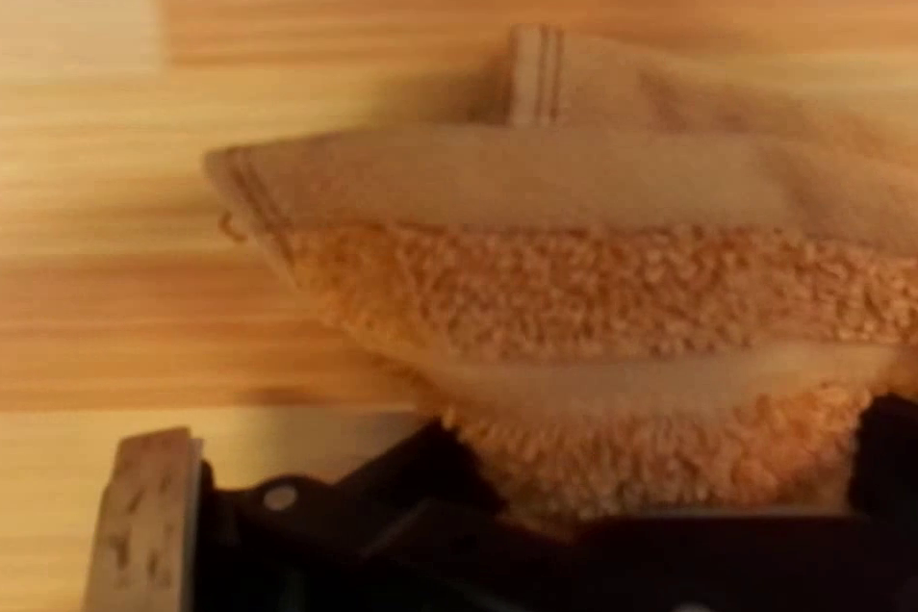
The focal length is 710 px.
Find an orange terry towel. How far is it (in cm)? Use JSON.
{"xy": [653, 290], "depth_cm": 11.9}
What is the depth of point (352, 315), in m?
0.123
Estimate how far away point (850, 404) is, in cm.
12.2
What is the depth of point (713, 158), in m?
0.120
